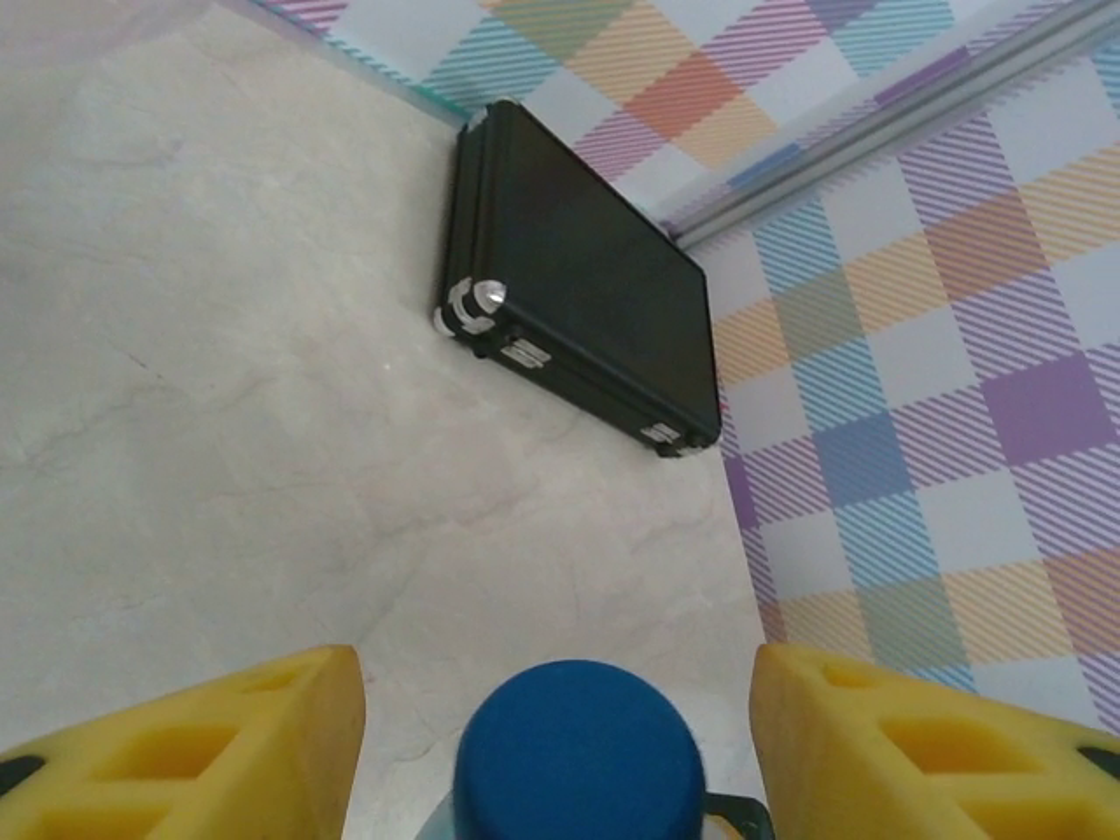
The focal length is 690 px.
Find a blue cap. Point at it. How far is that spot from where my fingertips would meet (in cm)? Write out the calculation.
Where the fingertips would meet: at (556, 682), depth ≈ 9.3 cm
Blue cap: at (578, 751), depth ≈ 7.9 cm
Forward = object depth - fingertip depth = 7.9 - 9.3 = -1.4 cm
Right of the fingertips ≈ 0.2 cm
Down from the fingertips ≈ 0.3 cm
Total distance = sqrt(forward^2 + right^2 + down^2) = sqrt((-1.4)^2 + 0.2^2 + 0.3^2) = 1.4 cm
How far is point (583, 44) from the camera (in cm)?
57.7
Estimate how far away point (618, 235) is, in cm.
59.9
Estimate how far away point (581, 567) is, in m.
0.530
